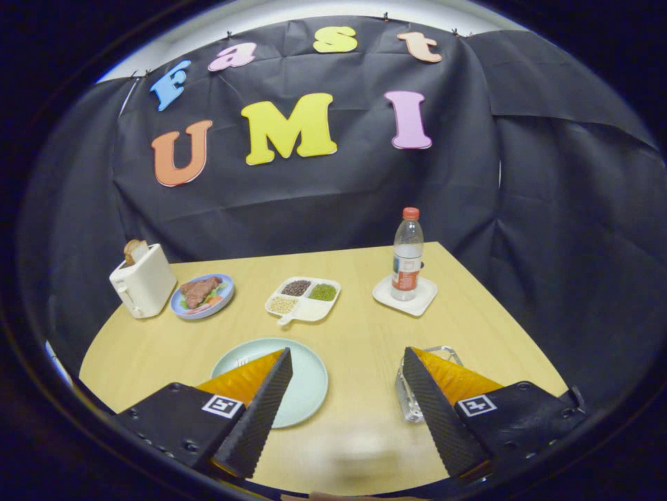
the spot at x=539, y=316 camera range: 23.4 in.
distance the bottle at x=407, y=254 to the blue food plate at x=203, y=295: 20.6 in.
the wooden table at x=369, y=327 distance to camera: 16.8 in.
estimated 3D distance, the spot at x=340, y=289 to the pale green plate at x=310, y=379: 10.8 in.
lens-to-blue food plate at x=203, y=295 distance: 20.3 in.
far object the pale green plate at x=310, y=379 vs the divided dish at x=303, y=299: The divided dish.
